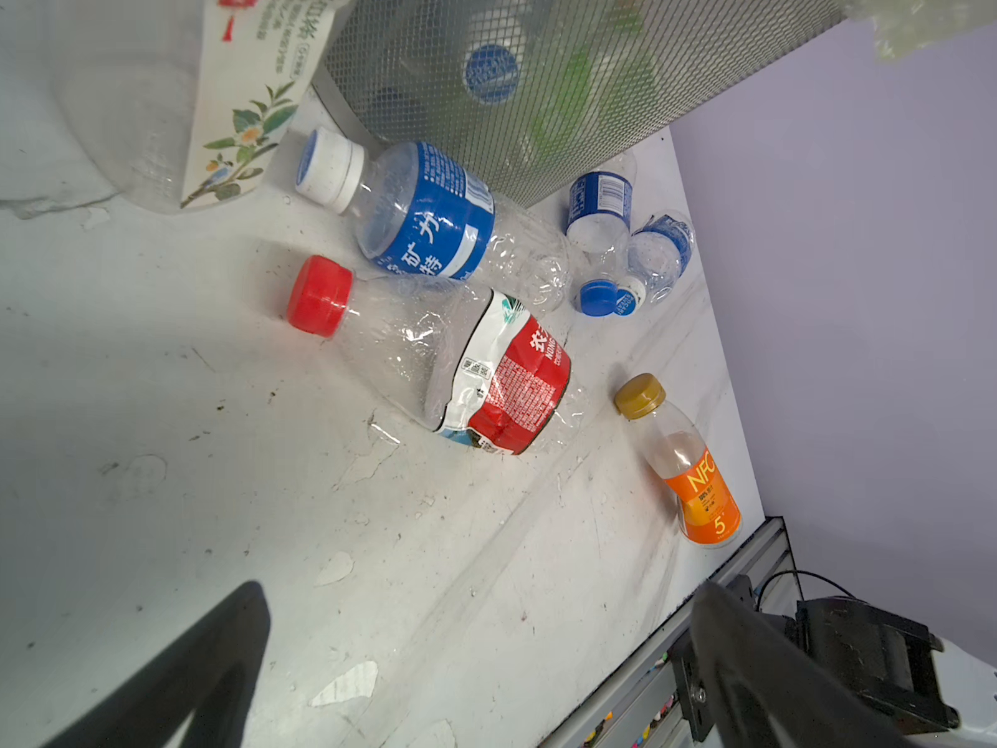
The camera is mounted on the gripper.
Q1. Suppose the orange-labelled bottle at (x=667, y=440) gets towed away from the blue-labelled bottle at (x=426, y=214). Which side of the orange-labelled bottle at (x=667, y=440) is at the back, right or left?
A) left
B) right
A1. A)

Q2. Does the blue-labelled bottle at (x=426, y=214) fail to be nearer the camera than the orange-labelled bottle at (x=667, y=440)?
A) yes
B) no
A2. B)

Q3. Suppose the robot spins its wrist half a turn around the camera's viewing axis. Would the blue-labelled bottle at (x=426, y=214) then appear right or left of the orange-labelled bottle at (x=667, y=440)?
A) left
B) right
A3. B)

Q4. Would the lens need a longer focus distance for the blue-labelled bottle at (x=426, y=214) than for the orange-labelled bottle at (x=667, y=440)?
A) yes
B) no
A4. B)

